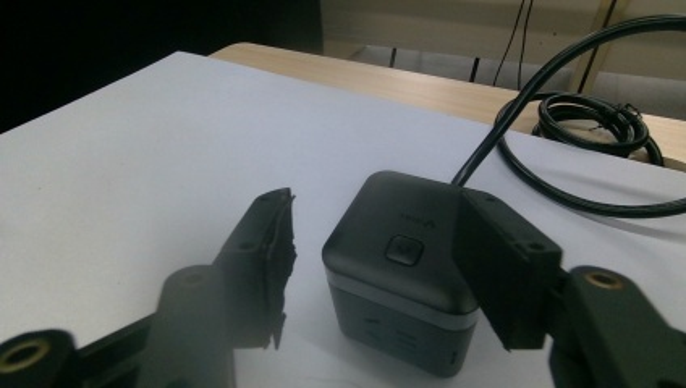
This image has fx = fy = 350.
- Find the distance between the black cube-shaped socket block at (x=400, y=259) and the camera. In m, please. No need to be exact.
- About 0.13 m.
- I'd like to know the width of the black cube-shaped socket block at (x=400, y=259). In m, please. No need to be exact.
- About 0.05 m.
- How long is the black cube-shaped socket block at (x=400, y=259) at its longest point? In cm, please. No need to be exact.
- About 8 cm.
